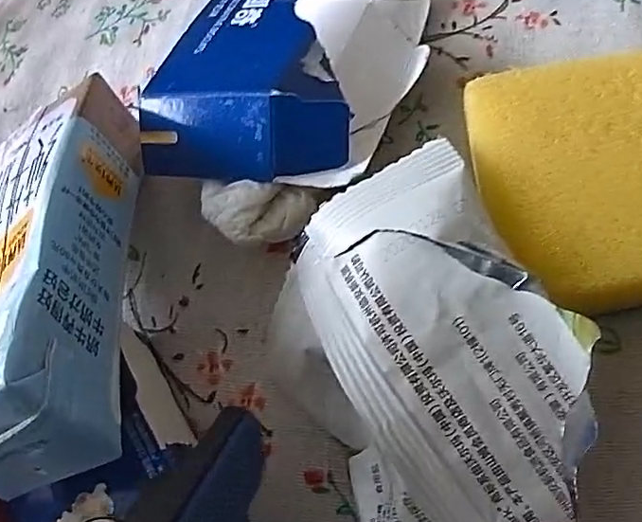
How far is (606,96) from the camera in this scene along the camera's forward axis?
0.395 feet

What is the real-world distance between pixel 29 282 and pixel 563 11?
173 millimetres

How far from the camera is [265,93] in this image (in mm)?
146

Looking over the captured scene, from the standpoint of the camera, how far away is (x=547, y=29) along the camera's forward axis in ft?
0.547

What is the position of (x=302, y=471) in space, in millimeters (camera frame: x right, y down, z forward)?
(-6, 54, 144)

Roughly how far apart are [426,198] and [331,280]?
0.026 m

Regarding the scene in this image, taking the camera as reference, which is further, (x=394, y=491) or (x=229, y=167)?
(x=229, y=167)

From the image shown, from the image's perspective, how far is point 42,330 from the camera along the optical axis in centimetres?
10.9

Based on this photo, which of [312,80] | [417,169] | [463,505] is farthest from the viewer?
[312,80]

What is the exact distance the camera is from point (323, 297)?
12.3 centimetres

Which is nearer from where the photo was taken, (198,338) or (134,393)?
(134,393)

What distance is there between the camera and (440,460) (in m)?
0.104

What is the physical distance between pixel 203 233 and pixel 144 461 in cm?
7.4

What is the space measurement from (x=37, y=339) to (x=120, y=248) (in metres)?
0.049

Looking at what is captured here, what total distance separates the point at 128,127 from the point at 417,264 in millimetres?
112

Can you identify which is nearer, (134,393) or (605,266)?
(605,266)

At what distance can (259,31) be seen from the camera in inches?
6.42

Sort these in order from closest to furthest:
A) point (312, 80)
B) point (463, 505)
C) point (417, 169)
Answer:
point (463, 505)
point (417, 169)
point (312, 80)

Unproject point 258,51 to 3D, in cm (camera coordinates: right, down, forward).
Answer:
(-1.9, -5.8, 15.7)

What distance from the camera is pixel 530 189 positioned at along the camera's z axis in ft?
0.390

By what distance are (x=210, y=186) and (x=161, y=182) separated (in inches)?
1.59

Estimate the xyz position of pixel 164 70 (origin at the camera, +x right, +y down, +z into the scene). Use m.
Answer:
(-0.049, -0.056, 0.166)

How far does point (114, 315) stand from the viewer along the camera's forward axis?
0.138 meters
